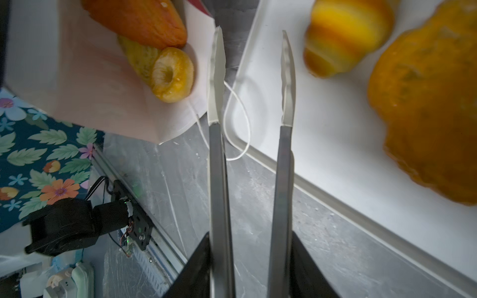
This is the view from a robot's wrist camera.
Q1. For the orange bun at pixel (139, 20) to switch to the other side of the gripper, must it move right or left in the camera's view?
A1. right

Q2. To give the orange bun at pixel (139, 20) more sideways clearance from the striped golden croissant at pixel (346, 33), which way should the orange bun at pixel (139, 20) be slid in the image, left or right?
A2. left

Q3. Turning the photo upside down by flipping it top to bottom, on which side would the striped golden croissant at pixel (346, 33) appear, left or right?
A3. right

